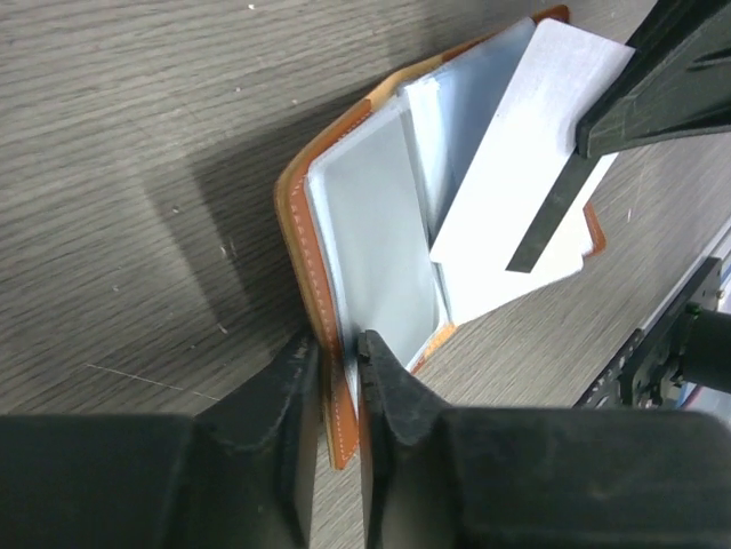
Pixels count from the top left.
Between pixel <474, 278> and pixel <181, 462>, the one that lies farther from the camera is pixel <474, 278>.
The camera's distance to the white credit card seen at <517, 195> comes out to 6.9 inches.
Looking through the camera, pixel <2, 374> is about 4.0 inches away.
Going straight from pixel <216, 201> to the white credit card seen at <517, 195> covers 4.1 inches.
